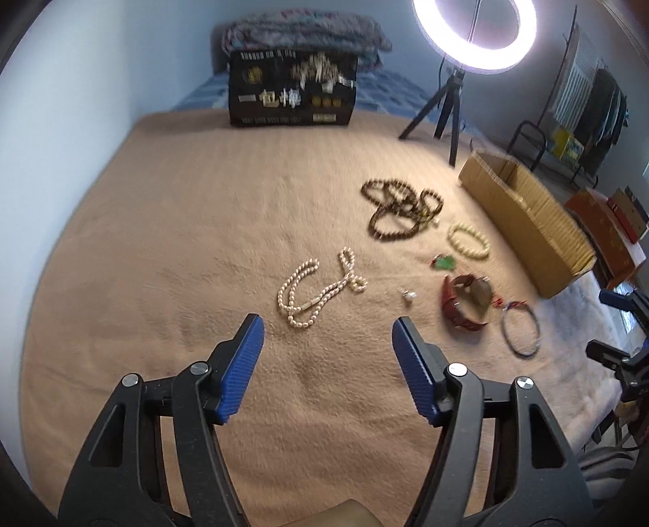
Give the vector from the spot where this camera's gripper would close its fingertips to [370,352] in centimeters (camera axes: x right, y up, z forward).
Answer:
(3.6, -4.2, 5.7)

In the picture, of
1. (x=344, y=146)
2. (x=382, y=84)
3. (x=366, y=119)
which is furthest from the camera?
(x=382, y=84)

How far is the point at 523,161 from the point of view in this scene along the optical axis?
1.496m

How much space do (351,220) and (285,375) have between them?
17.8 centimetres

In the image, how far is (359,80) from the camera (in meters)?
0.859

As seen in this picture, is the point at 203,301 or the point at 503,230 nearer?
the point at 203,301

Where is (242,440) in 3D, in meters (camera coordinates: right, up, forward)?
(-0.058, -0.130, 0.133)

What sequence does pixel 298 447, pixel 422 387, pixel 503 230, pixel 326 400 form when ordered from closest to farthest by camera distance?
pixel 422 387 → pixel 298 447 → pixel 326 400 → pixel 503 230

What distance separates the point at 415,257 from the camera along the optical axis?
10.02 inches

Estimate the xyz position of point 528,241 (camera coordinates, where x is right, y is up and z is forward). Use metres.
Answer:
(0.272, 0.020, 0.253)

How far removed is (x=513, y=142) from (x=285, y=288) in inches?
87.72

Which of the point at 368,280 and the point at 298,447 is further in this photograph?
the point at 368,280

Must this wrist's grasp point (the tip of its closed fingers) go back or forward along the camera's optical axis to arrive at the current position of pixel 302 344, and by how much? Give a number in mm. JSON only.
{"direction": "forward", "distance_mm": 55}

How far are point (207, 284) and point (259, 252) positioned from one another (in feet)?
0.192

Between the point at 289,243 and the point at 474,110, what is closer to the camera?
the point at 289,243

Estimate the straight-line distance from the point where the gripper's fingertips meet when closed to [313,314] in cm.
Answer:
7.2

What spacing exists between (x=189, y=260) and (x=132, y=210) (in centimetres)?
13.3

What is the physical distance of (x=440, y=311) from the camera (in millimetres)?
217

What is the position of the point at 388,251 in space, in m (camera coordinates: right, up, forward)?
(0.066, 0.005, 0.255)

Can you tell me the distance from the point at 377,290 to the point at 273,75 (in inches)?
15.46

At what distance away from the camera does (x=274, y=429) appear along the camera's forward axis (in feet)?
0.469

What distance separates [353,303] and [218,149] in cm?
31.4

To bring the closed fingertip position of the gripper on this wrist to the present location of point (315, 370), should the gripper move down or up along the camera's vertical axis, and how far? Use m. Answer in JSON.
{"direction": "down", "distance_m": 0.051}

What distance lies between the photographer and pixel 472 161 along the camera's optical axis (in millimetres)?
329

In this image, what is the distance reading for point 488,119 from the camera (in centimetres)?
154.0

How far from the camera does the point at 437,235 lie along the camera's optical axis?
28.2cm

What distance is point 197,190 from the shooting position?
0.912 ft
